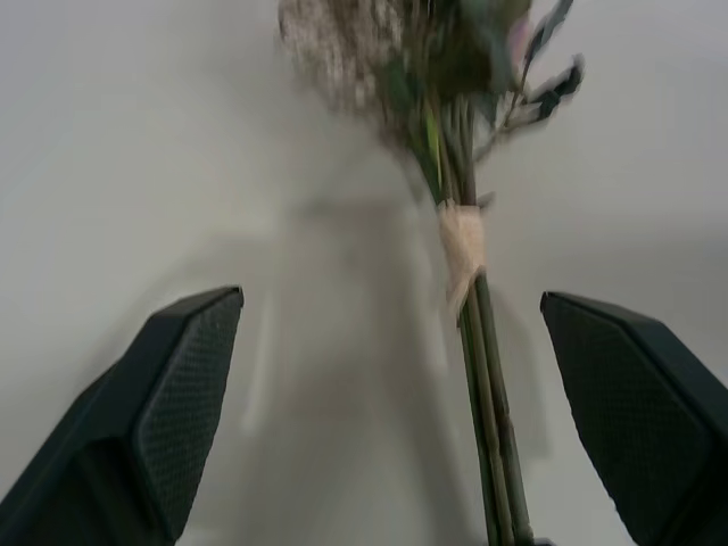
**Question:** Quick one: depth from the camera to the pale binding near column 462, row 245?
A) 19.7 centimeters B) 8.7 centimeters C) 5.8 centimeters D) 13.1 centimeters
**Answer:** D)

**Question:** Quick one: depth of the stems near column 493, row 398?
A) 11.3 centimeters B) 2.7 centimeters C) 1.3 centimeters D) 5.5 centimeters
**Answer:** A)

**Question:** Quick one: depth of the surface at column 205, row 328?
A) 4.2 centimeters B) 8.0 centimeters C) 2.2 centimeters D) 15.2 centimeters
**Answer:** B)

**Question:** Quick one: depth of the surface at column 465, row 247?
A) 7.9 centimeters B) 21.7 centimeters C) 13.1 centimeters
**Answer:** C)

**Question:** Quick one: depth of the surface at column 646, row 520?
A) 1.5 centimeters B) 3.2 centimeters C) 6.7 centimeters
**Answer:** C)

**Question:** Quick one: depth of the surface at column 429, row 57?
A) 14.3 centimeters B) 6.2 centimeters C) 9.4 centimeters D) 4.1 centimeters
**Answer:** A)

